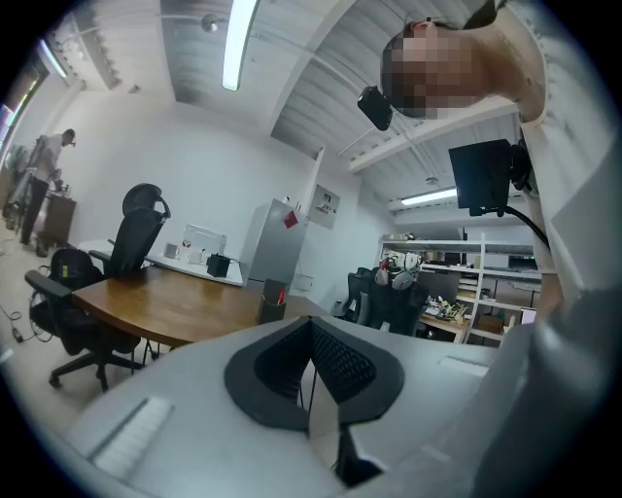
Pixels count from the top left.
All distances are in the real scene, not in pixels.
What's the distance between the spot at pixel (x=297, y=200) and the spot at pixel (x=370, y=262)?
Estimated: 6.5 feet.
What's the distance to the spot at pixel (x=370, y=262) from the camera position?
Roughly 9.9 feet from the viewpoint.
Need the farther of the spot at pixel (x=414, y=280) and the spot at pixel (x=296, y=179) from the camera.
the spot at pixel (x=296, y=179)
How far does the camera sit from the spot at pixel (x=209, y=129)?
About 4.8 feet from the camera.
